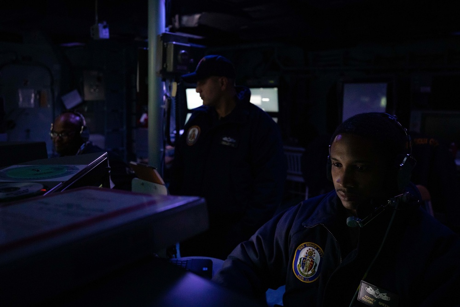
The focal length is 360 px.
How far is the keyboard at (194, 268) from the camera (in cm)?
112.9
